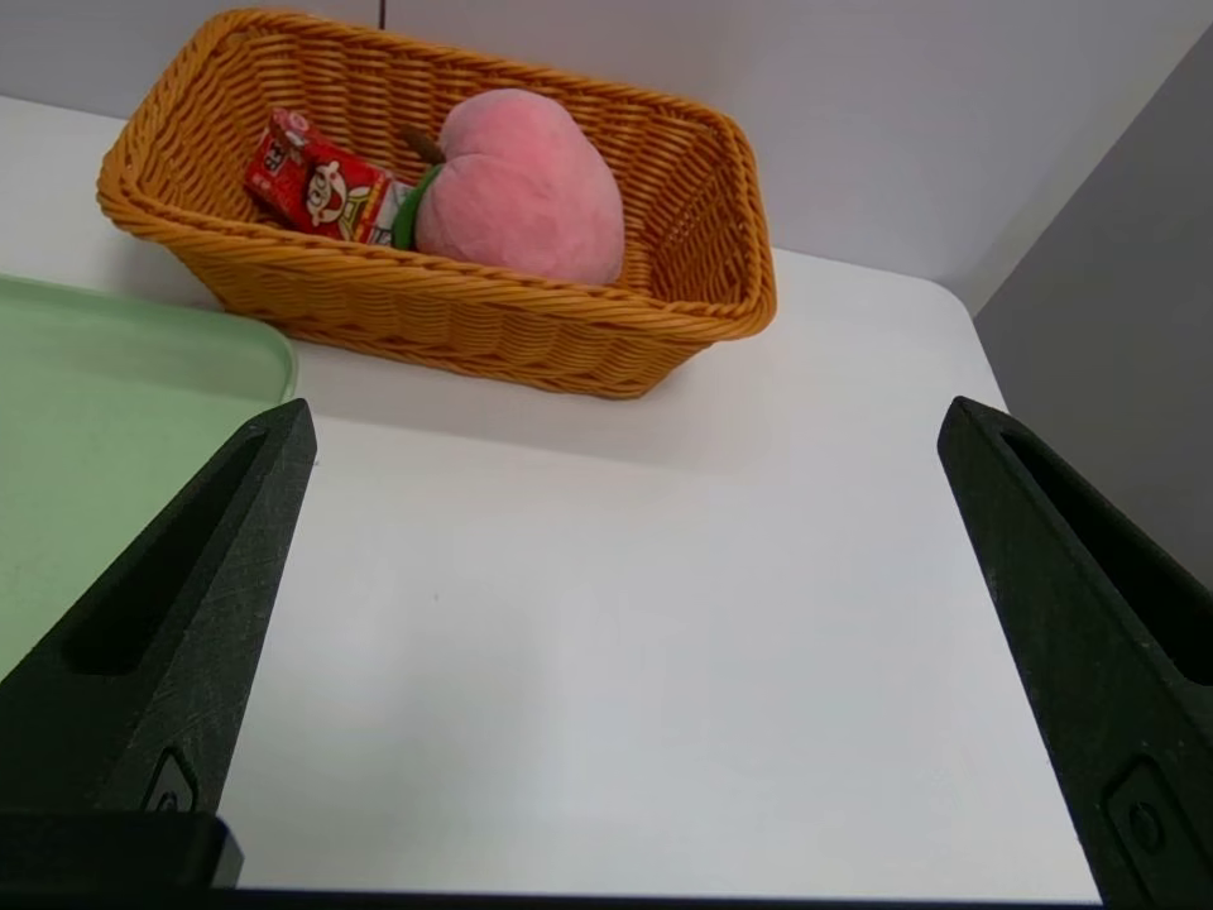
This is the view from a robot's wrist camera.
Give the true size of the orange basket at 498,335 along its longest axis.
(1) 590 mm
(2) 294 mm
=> 2
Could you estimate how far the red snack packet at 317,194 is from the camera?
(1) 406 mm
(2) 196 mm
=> 1
